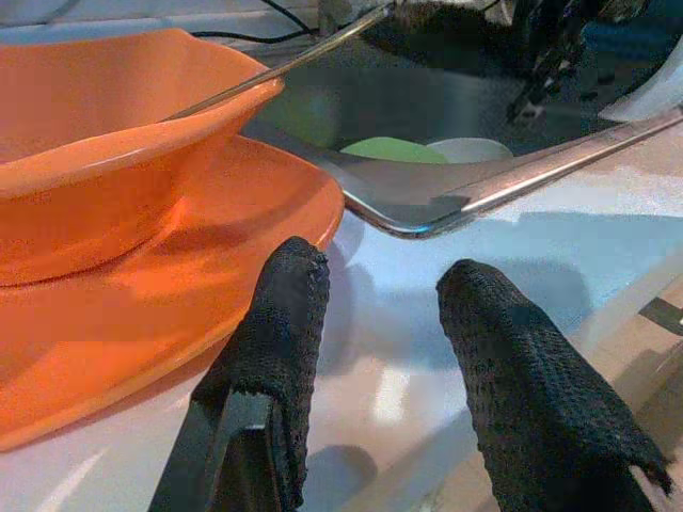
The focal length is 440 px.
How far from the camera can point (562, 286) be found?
18.6 cm

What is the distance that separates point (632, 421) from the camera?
0.057 metres

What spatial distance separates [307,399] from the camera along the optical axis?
0.246 ft

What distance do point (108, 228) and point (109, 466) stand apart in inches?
2.59

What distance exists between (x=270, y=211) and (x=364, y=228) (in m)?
0.045

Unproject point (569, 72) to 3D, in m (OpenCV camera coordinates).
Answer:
(0.080, -0.067, 0.152)

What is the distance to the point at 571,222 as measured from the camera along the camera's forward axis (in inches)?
8.79

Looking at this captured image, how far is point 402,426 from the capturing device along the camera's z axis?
131mm

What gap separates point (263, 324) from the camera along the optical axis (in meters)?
0.070

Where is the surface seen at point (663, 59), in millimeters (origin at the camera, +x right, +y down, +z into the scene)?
(106, -67, 142)

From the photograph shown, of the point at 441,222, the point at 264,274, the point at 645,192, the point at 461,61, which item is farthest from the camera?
the point at 645,192

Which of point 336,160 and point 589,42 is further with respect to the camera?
point 336,160

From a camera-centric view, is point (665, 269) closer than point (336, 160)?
Yes

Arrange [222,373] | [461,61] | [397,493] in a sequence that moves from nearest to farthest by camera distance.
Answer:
1. [222,373]
2. [397,493]
3. [461,61]

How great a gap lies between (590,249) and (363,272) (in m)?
0.114

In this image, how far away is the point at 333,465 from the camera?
121 mm

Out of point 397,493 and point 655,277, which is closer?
point 397,493

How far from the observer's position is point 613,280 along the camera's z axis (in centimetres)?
19.2

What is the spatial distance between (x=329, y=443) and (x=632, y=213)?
0.211 m

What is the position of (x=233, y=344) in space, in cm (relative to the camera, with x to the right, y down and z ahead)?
(-1.8, 1.4, 6.8)

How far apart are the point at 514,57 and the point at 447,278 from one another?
110 mm

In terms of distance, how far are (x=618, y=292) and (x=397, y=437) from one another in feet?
0.412

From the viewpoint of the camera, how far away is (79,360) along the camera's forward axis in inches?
5.00
